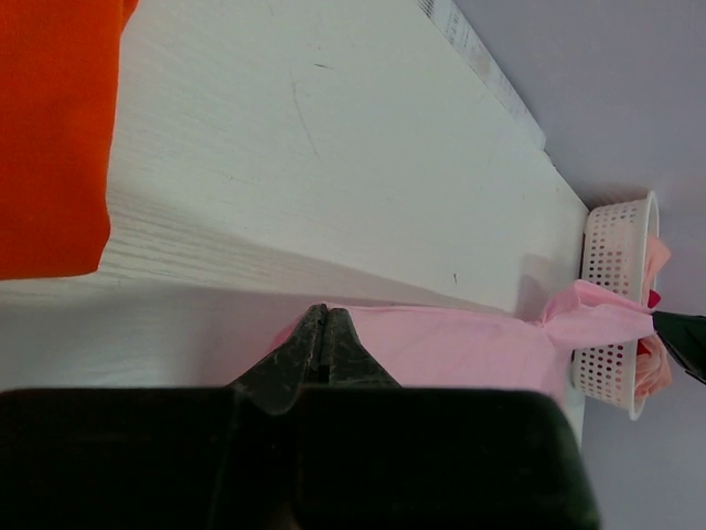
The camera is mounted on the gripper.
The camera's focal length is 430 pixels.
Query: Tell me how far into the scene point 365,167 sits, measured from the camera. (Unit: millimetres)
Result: 252 mm
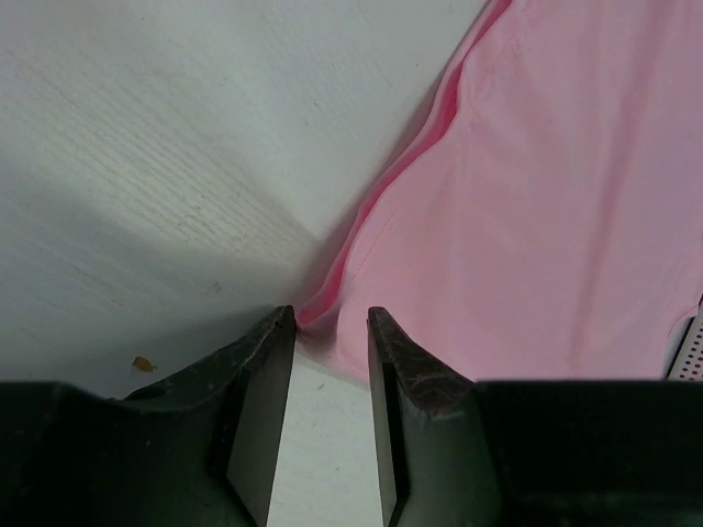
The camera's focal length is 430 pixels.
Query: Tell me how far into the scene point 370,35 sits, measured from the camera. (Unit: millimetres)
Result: 146 mm
